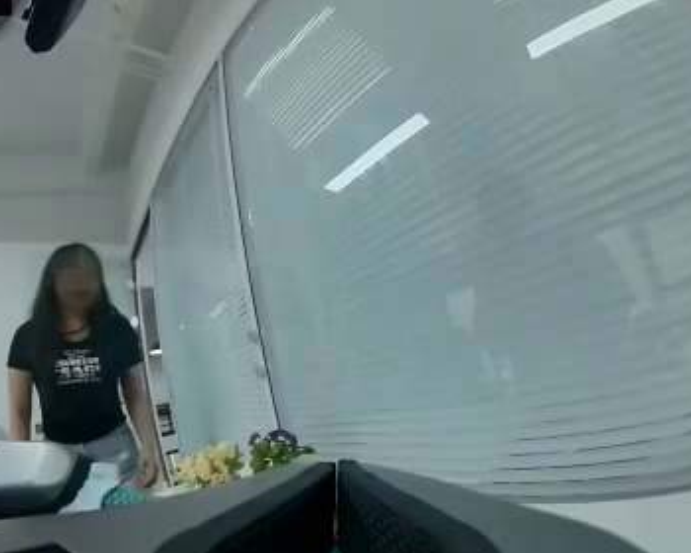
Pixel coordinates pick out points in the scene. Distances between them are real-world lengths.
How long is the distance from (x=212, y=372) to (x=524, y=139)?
3.626 ft

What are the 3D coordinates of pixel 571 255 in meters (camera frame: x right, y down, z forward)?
(0.280, -0.033, 0.323)

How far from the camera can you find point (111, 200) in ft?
7.85

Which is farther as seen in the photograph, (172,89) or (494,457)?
(172,89)

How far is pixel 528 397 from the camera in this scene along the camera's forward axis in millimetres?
347

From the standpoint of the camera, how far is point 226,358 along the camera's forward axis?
0.91 m

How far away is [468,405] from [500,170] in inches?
13.53

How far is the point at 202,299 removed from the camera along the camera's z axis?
106.1 cm

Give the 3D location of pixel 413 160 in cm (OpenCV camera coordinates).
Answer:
(11.3, -19.3, 48.4)

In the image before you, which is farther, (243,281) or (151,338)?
(151,338)

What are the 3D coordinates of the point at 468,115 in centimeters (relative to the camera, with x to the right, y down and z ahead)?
(18.5, -24.7, 41.7)

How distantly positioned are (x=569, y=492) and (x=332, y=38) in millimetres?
978

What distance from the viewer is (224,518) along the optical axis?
0.06 m

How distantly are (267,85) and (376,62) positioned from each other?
16.49 inches

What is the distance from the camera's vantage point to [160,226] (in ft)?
5.04

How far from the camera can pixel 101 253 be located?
2177 millimetres

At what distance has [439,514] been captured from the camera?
0.204 ft

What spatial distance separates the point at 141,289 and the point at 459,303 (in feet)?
8.81

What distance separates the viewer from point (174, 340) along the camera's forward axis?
132.1 cm

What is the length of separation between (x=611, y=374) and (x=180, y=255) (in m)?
1.46

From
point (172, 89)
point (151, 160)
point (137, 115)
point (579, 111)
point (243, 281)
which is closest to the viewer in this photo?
point (579, 111)

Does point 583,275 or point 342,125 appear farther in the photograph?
point 342,125

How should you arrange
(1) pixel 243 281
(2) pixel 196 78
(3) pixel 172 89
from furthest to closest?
(3) pixel 172 89 > (2) pixel 196 78 > (1) pixel 243 281
